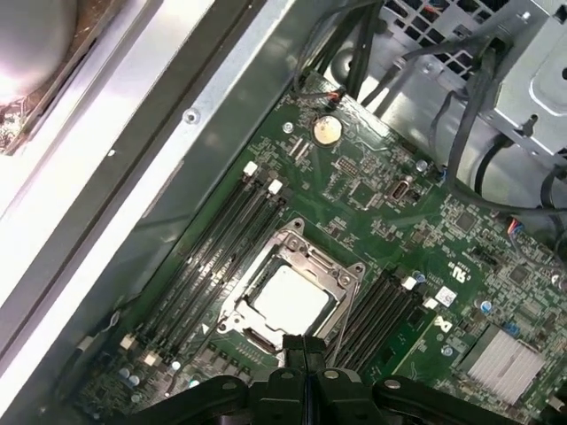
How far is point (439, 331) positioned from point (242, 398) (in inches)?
8.31

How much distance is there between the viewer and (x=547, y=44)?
0.172 m

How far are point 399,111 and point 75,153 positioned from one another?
257 mm

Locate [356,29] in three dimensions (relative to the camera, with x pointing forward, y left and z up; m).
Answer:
(0.264, -0.056, 0.142)

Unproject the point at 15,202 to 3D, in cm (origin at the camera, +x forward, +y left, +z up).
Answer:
(27.7, 21.5, 1.2)

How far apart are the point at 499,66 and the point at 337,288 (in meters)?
0.167

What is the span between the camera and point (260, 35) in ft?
0.339

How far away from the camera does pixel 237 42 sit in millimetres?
103

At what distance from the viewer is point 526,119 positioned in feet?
0.572

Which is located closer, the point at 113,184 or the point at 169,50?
the point at 113,184

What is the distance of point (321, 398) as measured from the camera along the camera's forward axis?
0.341 feet

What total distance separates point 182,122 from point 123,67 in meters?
0.213

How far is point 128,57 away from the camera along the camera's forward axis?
0.894 ft

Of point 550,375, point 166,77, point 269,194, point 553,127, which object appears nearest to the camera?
point 166,77

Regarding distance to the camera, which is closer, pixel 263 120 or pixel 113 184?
pixel 113 184

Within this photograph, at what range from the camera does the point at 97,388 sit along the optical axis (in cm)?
26.3

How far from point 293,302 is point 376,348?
7.3 centimetres

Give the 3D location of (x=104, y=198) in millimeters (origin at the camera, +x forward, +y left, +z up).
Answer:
(104, 54, 5)

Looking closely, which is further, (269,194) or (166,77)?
(269,194)

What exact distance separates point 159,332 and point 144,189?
0.185 m

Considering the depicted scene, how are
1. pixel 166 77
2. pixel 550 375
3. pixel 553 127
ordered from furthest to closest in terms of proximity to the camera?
1. pixel 550 375
2. pixel 553 127
3. pixel 166 77

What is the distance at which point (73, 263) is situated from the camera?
0.106m

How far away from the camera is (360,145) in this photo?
0.256 m
